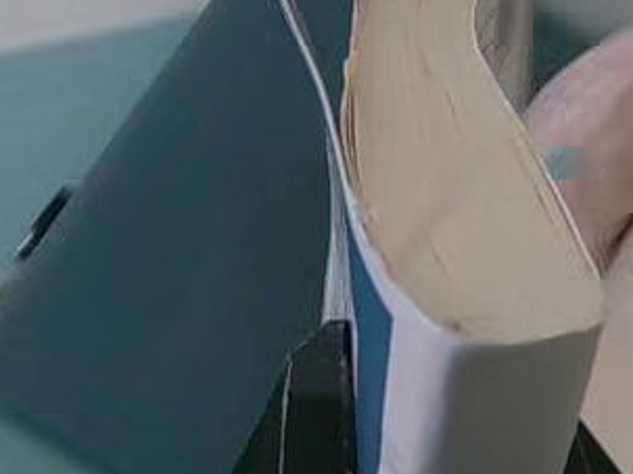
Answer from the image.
Q1. How far from the camera would you say the spot at pixel 448,422 is?
A1. 57 mm.

Q2. need distance the spot at pixel 464,134 to the spot at pixel 366,126
A2. 8 mm.

Q3. How far apart are the spot at pixel 318,424 and the spot at pixel 331,404 in real space, point to point?
A3. 3 mm.

